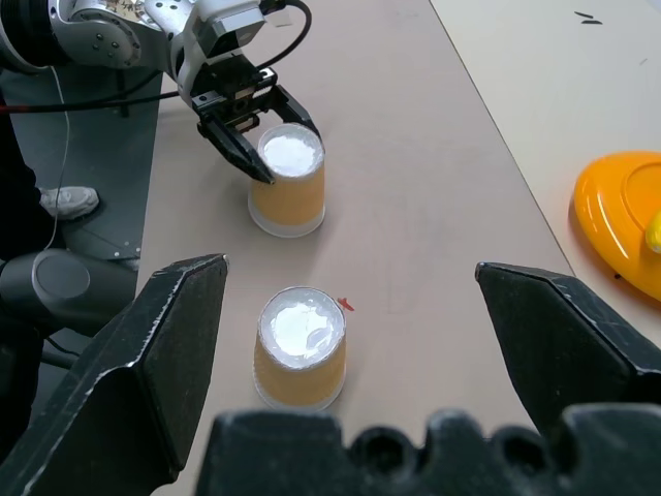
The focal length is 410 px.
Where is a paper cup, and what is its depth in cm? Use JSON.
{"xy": [287, 209], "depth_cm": 34.4}
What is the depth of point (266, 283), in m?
0.346
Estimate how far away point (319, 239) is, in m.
0.376
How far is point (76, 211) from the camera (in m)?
1.212
